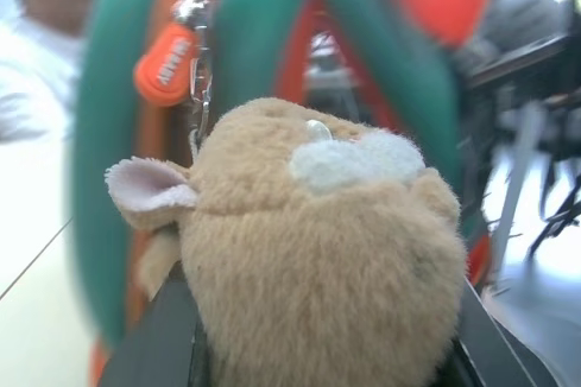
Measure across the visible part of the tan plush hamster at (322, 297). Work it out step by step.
Physical size ≈ 3.9 cm
Opposite edges: (208, 336), (464, 249)
Size in pixels = √((464 − 208)² + (336 − 249)²) = 270 px
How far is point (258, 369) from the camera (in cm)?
6.4
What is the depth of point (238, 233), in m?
0.068
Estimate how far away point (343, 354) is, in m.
0.062
